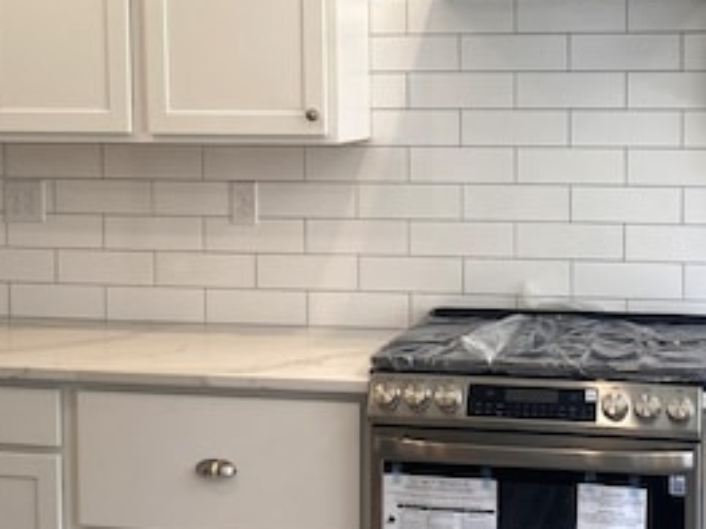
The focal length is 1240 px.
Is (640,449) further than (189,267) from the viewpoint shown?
No

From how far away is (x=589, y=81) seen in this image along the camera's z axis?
10.1 feet

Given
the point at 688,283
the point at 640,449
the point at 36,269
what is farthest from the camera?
the point at 36,269

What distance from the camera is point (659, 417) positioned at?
8.38ft

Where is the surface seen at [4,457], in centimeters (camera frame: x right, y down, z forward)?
(-80, 45, 308)

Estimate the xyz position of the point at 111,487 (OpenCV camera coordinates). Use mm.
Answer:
(-548, 510, 3016)

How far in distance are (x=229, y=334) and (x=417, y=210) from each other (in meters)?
0.59

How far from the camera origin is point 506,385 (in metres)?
2.65

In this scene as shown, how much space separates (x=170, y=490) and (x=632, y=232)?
1274 millimetres

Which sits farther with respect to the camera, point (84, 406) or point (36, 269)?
point (36, 269)

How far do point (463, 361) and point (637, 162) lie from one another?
0.77 meters

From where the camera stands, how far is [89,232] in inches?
141

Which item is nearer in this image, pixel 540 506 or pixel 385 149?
pixel 540 506

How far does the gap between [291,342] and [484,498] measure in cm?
74

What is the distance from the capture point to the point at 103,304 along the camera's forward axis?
11.8 feet

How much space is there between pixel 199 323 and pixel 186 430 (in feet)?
1.94

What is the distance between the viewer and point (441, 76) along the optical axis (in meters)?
3.21

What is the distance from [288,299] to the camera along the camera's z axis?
135 inches

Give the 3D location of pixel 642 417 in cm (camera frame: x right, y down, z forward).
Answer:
(60, 32, 256)

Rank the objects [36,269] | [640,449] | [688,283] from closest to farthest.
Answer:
[640,449] < [688,283] < [36,269]

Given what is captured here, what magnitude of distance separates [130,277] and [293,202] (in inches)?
20.6

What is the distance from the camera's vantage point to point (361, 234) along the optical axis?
10.9ft

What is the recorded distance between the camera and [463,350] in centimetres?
276
